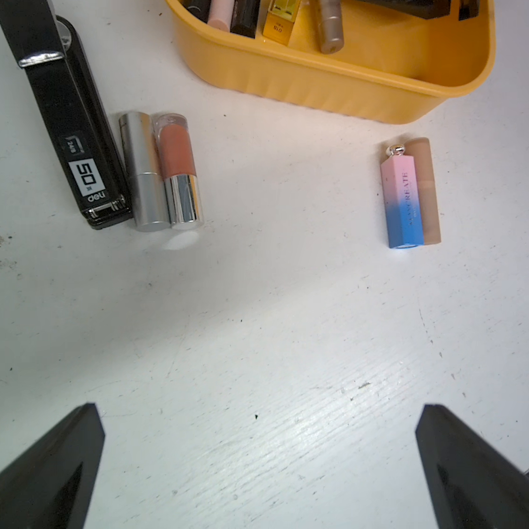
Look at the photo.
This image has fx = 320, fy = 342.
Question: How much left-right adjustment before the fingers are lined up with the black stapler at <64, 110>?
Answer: Left: 11.9 centimeters

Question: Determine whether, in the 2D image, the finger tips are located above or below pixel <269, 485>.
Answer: Above

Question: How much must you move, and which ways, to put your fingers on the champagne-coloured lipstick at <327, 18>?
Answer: Right: 4.7 centimeters; up: 12.4 centimeters; forward: 24.5 centimeters

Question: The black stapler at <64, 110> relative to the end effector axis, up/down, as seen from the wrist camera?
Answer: Up: 6.9 centimeters

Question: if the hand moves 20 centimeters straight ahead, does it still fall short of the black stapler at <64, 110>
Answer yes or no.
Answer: No

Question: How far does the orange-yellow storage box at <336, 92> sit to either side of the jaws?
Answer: Right: 4.9 centimeters

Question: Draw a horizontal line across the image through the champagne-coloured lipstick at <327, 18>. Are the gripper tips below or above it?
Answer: Below

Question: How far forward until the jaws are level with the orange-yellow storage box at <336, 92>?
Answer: Roughly 19.4 centimeters

